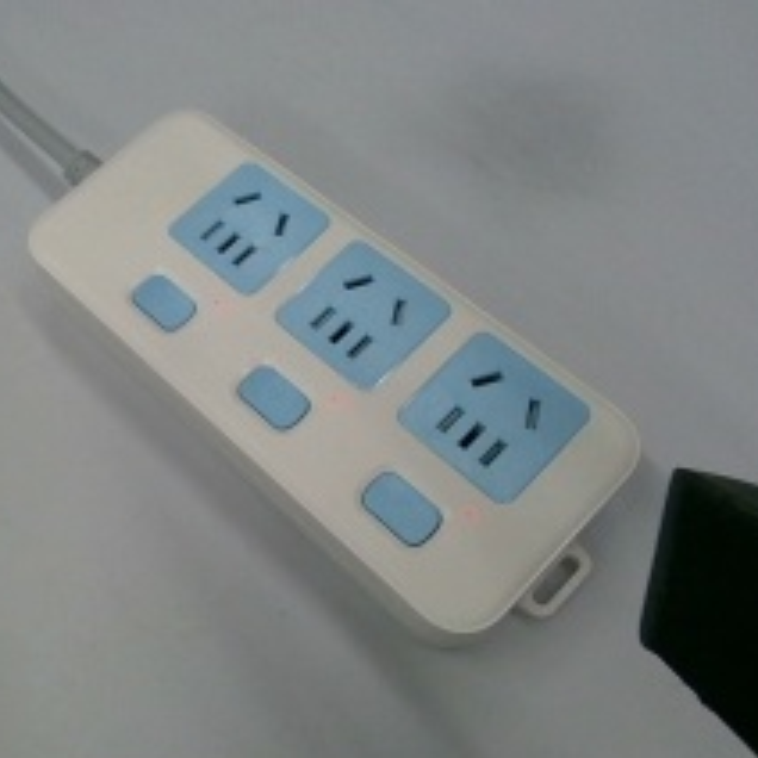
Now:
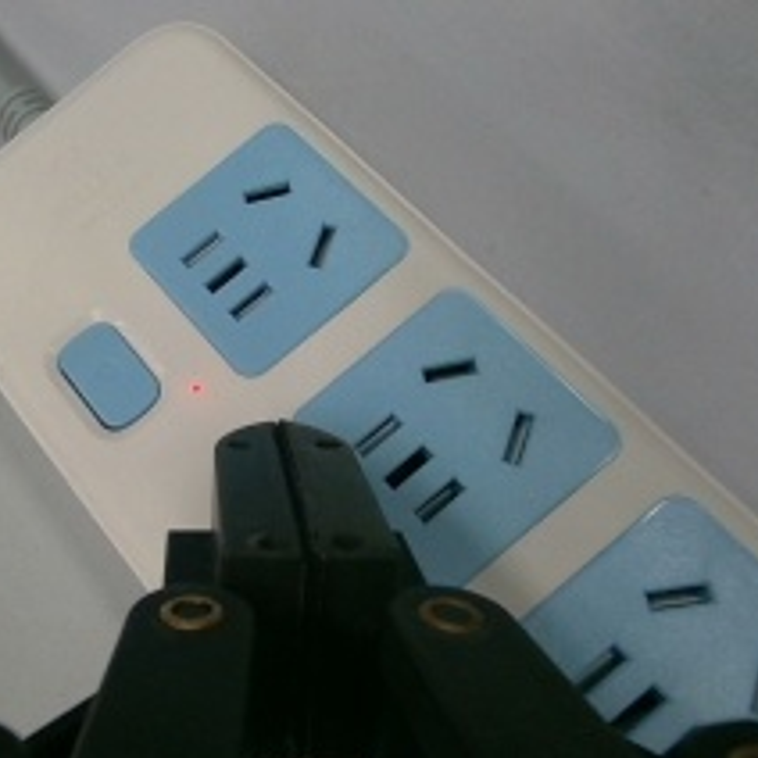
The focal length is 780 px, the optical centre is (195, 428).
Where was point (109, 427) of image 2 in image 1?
[167, 329]
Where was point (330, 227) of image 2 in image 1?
[286, 214]
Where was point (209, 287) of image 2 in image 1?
[219, 250]
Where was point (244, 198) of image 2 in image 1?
[234, 202]
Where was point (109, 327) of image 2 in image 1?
[160, 276]
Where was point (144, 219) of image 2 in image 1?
[175, 217]
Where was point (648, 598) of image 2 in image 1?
[473, 382]
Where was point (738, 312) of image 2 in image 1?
[520, 261]
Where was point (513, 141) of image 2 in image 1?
[384, 175]
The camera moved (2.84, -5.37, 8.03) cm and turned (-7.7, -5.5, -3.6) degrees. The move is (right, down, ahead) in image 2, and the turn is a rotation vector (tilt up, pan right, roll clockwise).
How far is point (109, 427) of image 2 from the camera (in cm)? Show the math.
Same point in image 1: (167, 329)
Lens distortion: small
With the camera's turn undone = (167, 329) rotated by (7.7, 5.5, 3.6) degrees = (252, 220)
Shift in y = 220 - 427 = -207 px
Pixels from centre = 220 - 428 = -208 px
Depth = (focal length · move down - pixels from centre · move ahead) / shift = (780 · (-5.37) - (-208) · 8.03) / (-207) = (-4188.6 - (-1670.24)) / (-207) = -2518.36 / (-207) = 12.2 cm
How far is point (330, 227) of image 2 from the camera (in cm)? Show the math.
Same point in image 1: (286, 214)
Lens distortion: small
With the camera's turn undone = (286, 214) rotated by (7.7, 5.5, 3.6) degrees = (387, 100)
Shift in y = 100 - 227 = -127 px
Pixels from centre = 100 - 428 = -328 px
Depth = (focal length · move down - pixels from centre · move ahead) / shift = (780 · (-5.37) - (-328) · 8.03) / (-127) = (-4188.6 - (-2633.84)) / (-127) = -1554.76 / (-127) = 12.2 cm
